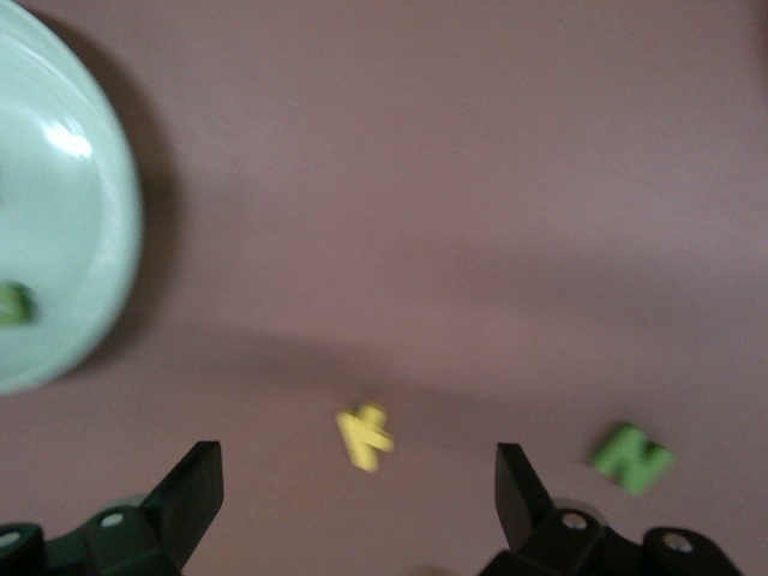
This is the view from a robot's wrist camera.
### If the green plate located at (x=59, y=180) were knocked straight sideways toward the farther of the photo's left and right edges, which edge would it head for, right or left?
right

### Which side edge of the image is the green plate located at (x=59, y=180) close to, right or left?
left

